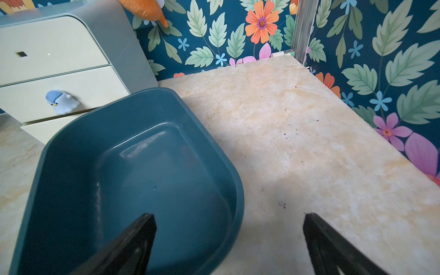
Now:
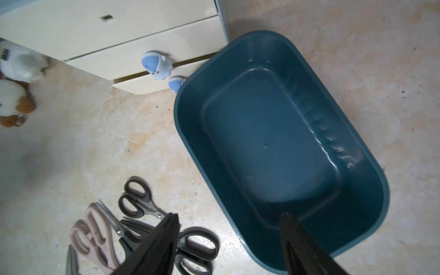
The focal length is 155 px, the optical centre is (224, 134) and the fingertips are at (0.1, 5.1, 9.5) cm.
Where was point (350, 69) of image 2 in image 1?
[241, 122]
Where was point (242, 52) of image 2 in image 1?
[145, 105]
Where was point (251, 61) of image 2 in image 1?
[159, 117]
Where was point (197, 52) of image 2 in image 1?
[105, 100]
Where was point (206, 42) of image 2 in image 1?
[110, 92]
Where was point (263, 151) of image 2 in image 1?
[152, 194]
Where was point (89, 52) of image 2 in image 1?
[2, 85]
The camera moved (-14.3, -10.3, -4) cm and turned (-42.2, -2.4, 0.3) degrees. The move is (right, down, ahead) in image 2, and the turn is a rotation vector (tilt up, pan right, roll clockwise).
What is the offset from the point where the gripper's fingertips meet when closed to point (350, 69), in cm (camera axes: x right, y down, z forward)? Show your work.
Match in image 1: (241, 122)
Lens distortion: small
Corrected for the turn = (241, 122) rotated by (42.2, 2.4, -0.3) degrees = (257, -31)
Disparity in y = -31 - 69 = -100 px
Pixels from centre = -31 - 134 = -165 px
Depth = (focal length × move down - pixels from centre × move ahead) / disparity = (155 × (-10.3) - (-165) × (-4)) / (-100) = (-1596.5 - 660) / (-100) = -2256.5 / (-100) = 22.6 cm
Right of the camera ≈ 18.4 cm
Down from the camera ≈ -9.0 cm
Offset = (right, down, depth) - fingertips = (18.4, -9.0, 22.6) - (0.1, 5.1, 9.5) = (18.3, -14.1, 13.1) cm
Would the fingertips close on that exact spot? no
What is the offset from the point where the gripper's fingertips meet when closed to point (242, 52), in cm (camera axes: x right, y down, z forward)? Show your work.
Match in image 1: (145, 105)
Lens distortion: small
Corrected for the turn = (145, 105) rotated by (42.2, 2.4, -0.3) degrees = (108, -65)
Disparity in x = 108 - 242 = -134 px
Pixels from centre = 108 - 224 = -116 px
Depth = (focal length × move right - pixels from centre × move ahead) / disparity = (155 × (-14.3) - (-116) × (-4)) / (-134) = (-2216.5 - 464) / (-134) = -2680.5 / (-134) = 20.0 cm
Right of the camera ≈ 2.3 cm
Down from the camera ≈ -9.9 cm
Offset = (right, down, depth) - fingertips = (2.3, -9.9, 20.0) - (0.1, 5.1, 9.5) = (2.2, -15.0, 10.5) cm
Would the fingertips close on that exact spot? no
